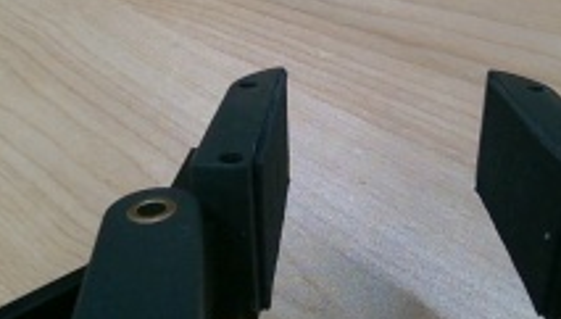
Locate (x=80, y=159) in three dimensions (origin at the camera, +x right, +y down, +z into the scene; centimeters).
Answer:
(-5.1, 0.0, 15.3)

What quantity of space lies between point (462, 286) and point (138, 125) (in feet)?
0.302

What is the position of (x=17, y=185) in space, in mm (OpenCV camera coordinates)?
(-64, 6, 150)

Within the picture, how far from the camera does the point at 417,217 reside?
0.139m

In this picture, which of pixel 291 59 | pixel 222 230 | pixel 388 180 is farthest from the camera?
pixel 291 59

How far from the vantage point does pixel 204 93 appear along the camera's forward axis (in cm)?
16.3

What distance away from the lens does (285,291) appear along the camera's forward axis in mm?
131

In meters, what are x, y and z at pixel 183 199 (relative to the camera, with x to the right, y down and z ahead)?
(-0.012, 0.005, 0.074)

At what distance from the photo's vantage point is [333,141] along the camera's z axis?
0.501ft

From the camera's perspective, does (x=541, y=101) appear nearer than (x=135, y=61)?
Yes

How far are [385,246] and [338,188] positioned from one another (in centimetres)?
1.9

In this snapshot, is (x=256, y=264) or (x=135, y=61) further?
(x=135, y=61)

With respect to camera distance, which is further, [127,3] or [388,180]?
[127,3]

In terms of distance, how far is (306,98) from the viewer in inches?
6.33

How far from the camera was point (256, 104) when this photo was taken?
90 millimetres

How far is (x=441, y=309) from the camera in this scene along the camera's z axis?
4.99 inches

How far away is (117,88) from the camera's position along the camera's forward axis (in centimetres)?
16.6

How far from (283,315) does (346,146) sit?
46 millimetres

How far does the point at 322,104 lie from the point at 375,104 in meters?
0.015

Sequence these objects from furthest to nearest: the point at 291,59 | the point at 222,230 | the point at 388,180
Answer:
the point at 291,59 → the point at 388,180 → the point at 222,230

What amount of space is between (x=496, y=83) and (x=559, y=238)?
1.21 inches

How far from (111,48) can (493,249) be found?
12.1cm

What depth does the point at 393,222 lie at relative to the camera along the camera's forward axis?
139 mm
